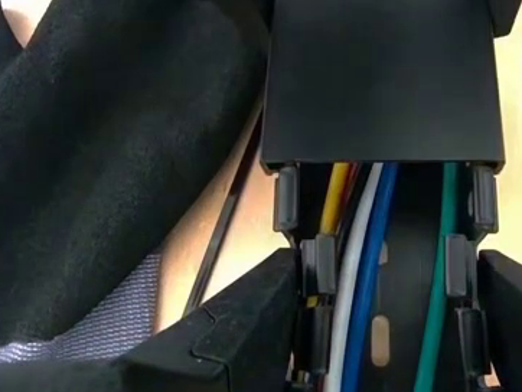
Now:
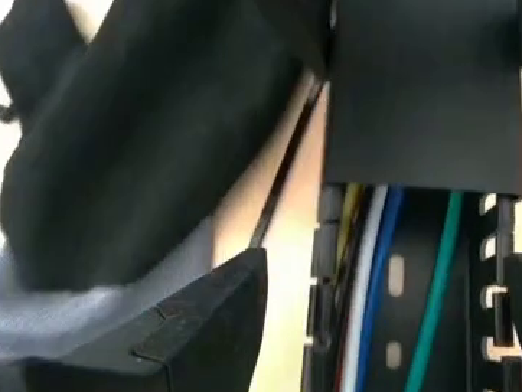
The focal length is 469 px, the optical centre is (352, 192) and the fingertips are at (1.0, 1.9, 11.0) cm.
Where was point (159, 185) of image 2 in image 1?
[96, 213]
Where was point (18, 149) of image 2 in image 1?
out of view
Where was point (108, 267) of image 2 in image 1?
[36, 314]
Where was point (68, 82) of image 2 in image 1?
out of view
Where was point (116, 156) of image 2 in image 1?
[50, 179]
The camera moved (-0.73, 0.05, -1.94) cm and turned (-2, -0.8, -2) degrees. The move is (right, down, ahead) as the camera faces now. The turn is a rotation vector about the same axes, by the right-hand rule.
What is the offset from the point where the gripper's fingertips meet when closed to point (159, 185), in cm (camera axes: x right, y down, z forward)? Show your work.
Match in image 1: (96, 213)
Lens distortion: small
Corrected for the turn = (96, 213) rotated by (2, 0.8, 2) degrees = (104, 188)
Disparity in x = 104 - 159 = -55 px
Pixels from centre = 104 - 352 = -248 px
Depth = (focal length × move right - pixels from centre × move ahead) / disparity = (469 × (-0.73) - (-248) × (-1.94)) / (-55) = (-342.37 - 481.12) / (-55) = -823.49 / (-55) = 15.0 cm
Right of the camera = (x - centre x) × depth / focal length = (159 - 352) × 15.0 / 469 = -6.2 cm
Down from the camera = (y - centre y) × depth / focal length = (185 - 192) × 15.0 / 469 = -0.2 cm
Offset = (right, down, depth) - fingertips = (-6.2, -0.2, 15.0) - (1.0, 1.9, 11.0) = (-7.2, -2.1, 4.0) cm
Between the fingers? no
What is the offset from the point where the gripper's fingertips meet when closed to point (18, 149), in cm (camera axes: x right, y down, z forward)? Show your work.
Match in image 1: out of view, so can't triangulate
Estimated depth ≈ 15.5 cm
Right of the camera ≈ -11.2 cm
Down from the camera ≈ -1.5 cm
Offset = (right, down, depth) - fingertips = (-11.2, -1.5, 15.5) - (1.0, 1.9, 11.0) = (-12.2, -3.4, 4.5) cm
Between the fingers? no
